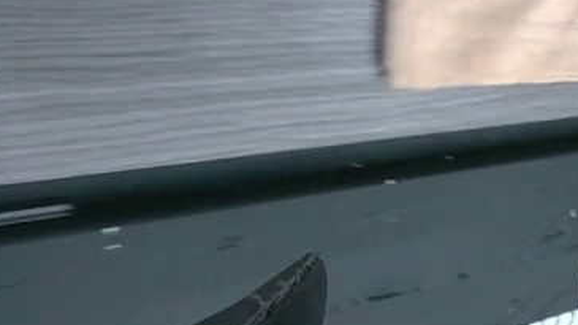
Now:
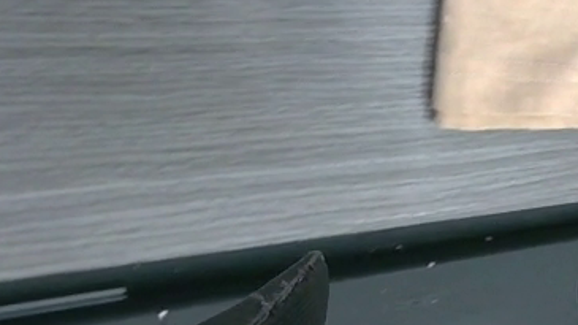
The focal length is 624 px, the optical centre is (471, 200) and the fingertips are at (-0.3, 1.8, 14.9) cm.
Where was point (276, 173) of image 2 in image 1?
[227, 83]
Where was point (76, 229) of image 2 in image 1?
[9, 138]
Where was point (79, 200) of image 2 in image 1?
[12, 107]
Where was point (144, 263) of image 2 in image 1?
[89, 177]
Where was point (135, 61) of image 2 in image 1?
out of view
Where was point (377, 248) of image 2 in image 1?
[335, 165]
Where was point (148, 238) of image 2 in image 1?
[91, 150]
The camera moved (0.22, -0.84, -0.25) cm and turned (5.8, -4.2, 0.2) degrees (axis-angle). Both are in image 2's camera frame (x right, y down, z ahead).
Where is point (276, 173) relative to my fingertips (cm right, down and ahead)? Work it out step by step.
Match in image 1: (227, 83)
Lens distortion: small
Corrected for the turn = (227, 83) rotated by (-5.8, 4.2, -0.2) degrees = (281, 150)
Disparity in y = 150 - 173 = -23 px
Pixels from centre = 150 - 200 = -50 px
Depth = (focal length * move down - pixels from centre * move ahead) / disparity = (624 * (-0.84) - (-50) * (-0.25)) / (-23) = (-524.16 - 12.5) / (-23) = -536.66 / (-23) = 23.3 cm
Right of the camera = (x - centre x) * depth / focal length = (276 - 471) * 23.3 / 624 = -7.3 cm
Down from the camera = (y - centre y) * depth / focal length = (173 - 200) * 23.3 / 624 = -1.0 cm
Offset = (right, down, depth) - fingertips = (-7.3, -1.0, 23.3) - (-0.3, 1.8, 14.9) = (-7.0, -2.8, 8.4) cm
Would closing now pinch that exact spot? no
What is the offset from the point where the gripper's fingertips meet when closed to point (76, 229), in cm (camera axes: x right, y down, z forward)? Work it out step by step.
Match in image 1: (9, 138)
Lens distortion: small
Corrected for the turn = (9, 138) rotated by (-5.8, 4.2, -0.2) degrees = (78, 204)
Disparity in y = 204 - 229 = -25 px
Pixels from centre = 204 - 200 = 4 px
Depth = (focal length * move down - pixels from centre * move ahead) / disparity = (624 * (-0.84) - 4 * (-0.25)) / (-25) = (-524.16 - (-1)) / (-25) = -523.16 / (-25) = 20.9 cm
Right of the camera ~ -13.4 cm
Down from the camera ~ 1.0 cm
Offset = (right, down, depth) - fingertips = (-13.4, 1.0, 20.9) - (-0.3, 1.8, 14.9) = (-13.1, -0.8, 6.0) cm
Would closing now pinch that exact spot? no
